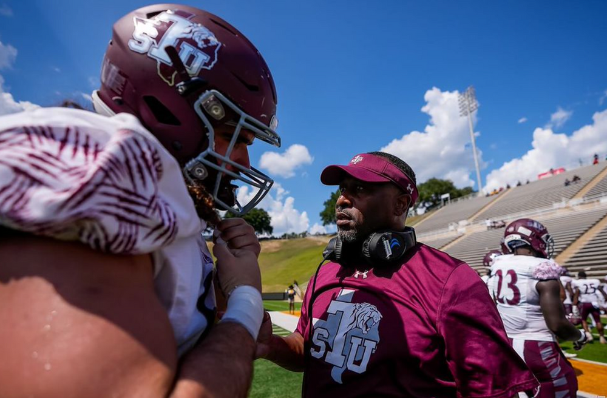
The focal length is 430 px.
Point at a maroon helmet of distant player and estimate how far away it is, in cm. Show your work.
Location: (528, 238)
Endpoints: (504, 232), (553, 243)
Size in the image = sqrt((553 - 504)**2 + (243 - 232)**2) = 50 px
Real size ~ 31.0 cm
Depth = focal length * real size / size in the image = 430 * 31.0 / 50 = 266.6 cm
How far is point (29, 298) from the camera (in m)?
0.661
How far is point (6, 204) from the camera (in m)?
0.656
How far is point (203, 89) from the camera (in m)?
1.026
